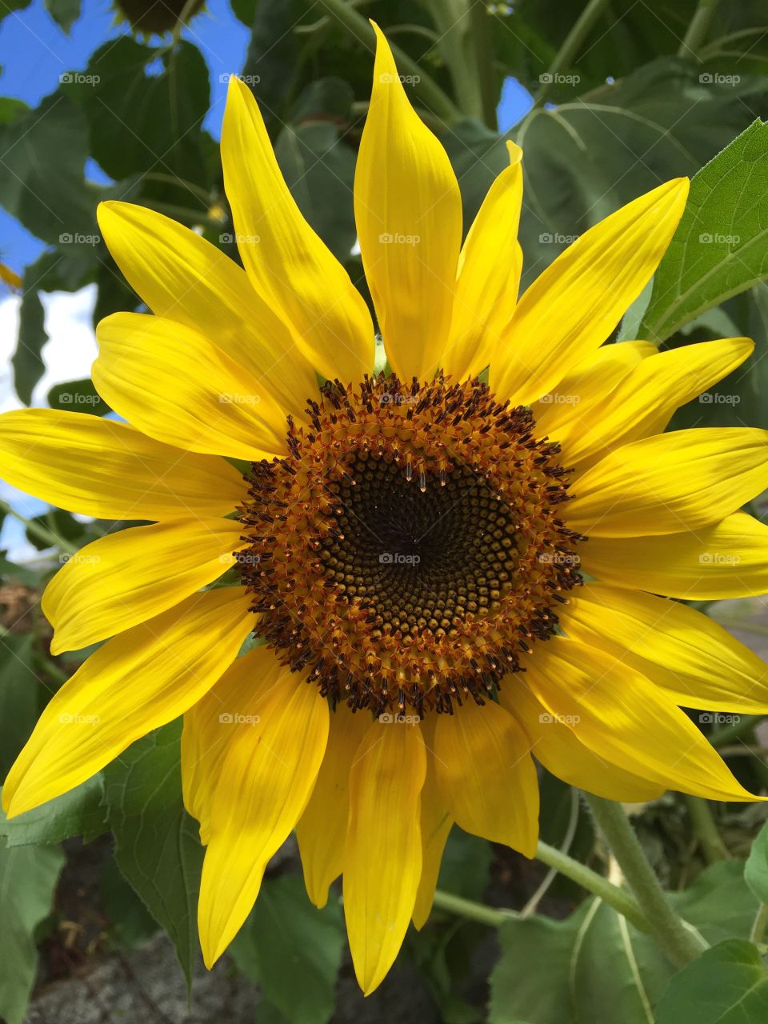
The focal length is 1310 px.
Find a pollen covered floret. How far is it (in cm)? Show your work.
Pixel: (410, 544)
Endpoints: (311, 679), (511, 409)
Size in the image = √((511 - 311)² + (679 - 409)²) = 336 px
True size ≈ 6.7 cm
Depth = focal length × true size / size in the image = 1310 × 6.7 / 336 = 26.1 cm
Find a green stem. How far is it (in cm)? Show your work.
Pixel: (644, 884)
Endpoints: (591, 794), (690, 962)
Size in the image = √((690 - 591)² + (962 - 794)²) = 195 px
True size ≈ 4.1 cm
Depth = focal length × true size / size in the image = 1310 × 4.1 / 195 = 27.5 cm
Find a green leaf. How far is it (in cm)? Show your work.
Pixel: (158, 836)
Endpoints: (139, 739), (189, 983)
Size in the image = √((189 - 139)² + (983 - 739)²) = 249 px
True size ≈ 4.9 cm
Depth = focal length × true size / size in the image = 1310 × 4.9 / 249 = 25.8 cm
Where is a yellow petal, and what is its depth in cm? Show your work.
Pixel: (406, 224)
Endpoints: (376, 28), (422, 378)
Size in the image = √((422 - 376)² + (378 - 28)²) = 353 px
True size ≈ 6.5 cm
Depth = focal length × true size / size in the image = 1310 × 6.5 / 353 = 24.1 cm
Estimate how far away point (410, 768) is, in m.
0.253
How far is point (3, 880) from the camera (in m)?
0.298
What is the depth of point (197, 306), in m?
0.245
